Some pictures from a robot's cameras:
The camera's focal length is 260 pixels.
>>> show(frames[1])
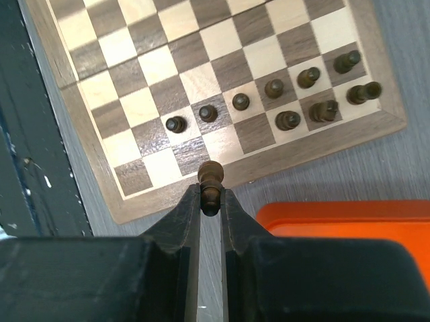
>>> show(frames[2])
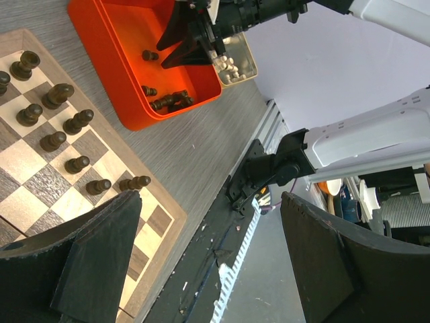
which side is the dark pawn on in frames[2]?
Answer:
Left
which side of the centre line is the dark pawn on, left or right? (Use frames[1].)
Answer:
Right
